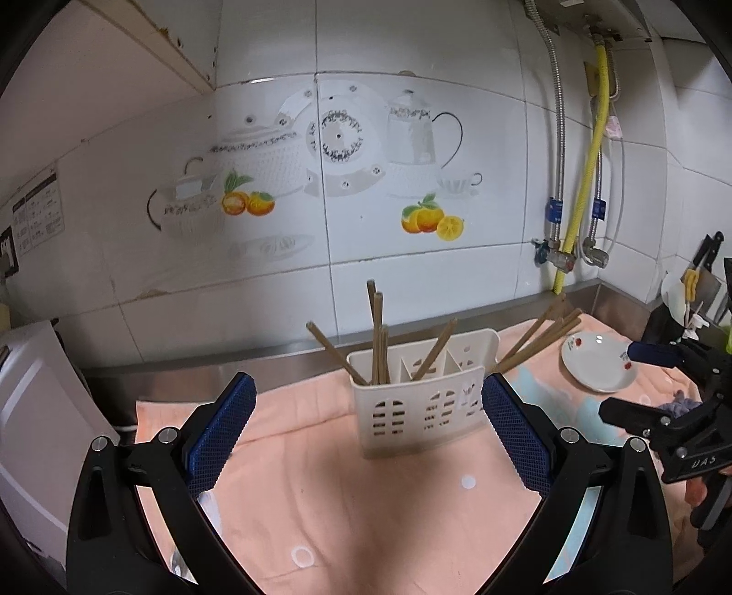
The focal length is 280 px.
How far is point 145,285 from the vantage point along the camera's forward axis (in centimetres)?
29.7

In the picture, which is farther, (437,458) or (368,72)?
(437,458)

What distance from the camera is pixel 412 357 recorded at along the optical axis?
34.4 cm

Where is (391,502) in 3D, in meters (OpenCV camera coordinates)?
(0.027, 0.247, 0.270)

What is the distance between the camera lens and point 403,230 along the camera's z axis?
14.59 inches

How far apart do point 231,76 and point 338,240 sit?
257mm

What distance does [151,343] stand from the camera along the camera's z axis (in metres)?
0.33

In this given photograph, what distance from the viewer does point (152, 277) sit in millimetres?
297

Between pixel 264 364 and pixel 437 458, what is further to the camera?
pixel 264 364

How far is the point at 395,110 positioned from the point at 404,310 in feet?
0.93

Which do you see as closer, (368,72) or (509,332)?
(368,72)

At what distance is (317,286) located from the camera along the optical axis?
0.37m

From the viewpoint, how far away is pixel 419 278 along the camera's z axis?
408 millimetres

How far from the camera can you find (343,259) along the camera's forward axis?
0.36 m

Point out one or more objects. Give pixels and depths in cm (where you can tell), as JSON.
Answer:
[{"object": "white saucer", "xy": [600, 362], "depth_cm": 42.2}, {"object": "cream plastic utensil caddy", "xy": [423, 398], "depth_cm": 29.2}, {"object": "white appliance", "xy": [28, 412]}, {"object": "peach towel", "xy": [348, 494], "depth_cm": 28.1}]

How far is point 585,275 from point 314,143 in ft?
2.11

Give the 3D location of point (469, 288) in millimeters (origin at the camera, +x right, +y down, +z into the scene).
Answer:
(165, -12, 441)

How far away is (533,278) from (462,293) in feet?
0.56
